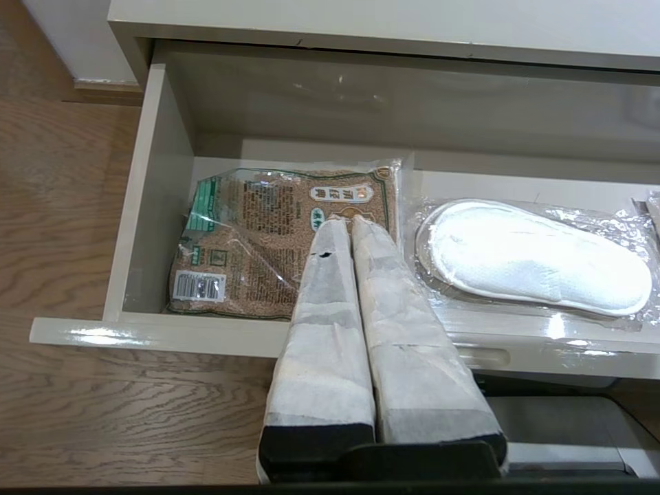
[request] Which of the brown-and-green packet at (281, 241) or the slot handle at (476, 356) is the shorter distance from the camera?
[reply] The slot handle.
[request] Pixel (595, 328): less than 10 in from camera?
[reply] No.
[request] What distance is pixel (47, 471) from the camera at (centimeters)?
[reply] 74.7 cm.
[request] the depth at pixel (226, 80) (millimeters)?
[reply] 449 mm.
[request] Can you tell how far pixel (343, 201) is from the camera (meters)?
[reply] 0.522 m.
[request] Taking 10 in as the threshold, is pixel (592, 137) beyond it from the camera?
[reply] Yes.
